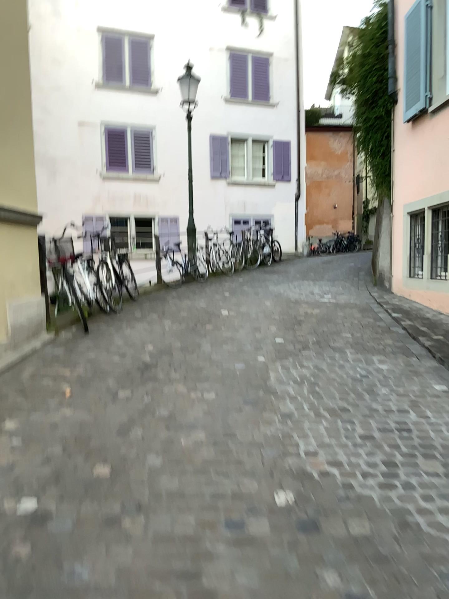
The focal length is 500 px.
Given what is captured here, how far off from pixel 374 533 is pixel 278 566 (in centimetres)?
45

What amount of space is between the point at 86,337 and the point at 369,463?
10.1 ft

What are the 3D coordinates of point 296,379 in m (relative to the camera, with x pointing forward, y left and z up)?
(3.79, -0.56, -0.65)

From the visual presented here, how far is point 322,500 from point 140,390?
164 centimetres

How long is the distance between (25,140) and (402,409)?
3.88 metres

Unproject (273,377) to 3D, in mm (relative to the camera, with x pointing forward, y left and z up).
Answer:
(3834, -385, -644)

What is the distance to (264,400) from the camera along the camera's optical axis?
3.38 m

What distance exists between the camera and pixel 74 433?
2855 millimetres

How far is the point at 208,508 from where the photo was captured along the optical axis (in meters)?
2.20

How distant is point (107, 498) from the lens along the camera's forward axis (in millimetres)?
2238

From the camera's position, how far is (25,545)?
76.3 inches

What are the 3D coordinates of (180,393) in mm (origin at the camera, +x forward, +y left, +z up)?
(3473, 303, -697)

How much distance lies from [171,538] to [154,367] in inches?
81.4

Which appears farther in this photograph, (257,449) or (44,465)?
(257,449)

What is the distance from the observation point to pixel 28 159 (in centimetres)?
457

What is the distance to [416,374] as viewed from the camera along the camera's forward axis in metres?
3.96

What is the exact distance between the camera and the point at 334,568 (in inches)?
72.3

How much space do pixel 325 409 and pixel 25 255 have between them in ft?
10.1

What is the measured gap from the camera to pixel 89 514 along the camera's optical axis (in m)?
2.12
